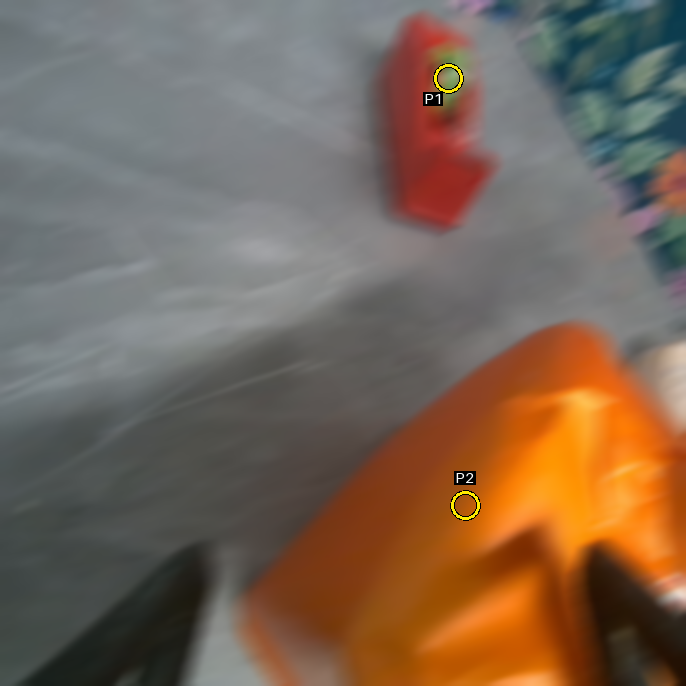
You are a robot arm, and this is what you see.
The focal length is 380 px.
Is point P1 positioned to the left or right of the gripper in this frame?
right
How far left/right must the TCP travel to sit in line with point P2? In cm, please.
1.9 cm right
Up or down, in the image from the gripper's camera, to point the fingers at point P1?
up
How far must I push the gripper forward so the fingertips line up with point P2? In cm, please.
roughly 1.3 cm
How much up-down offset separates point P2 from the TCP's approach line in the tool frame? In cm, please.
0.6 cm up
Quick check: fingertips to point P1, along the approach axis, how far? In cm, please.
roughly 29.5 cm
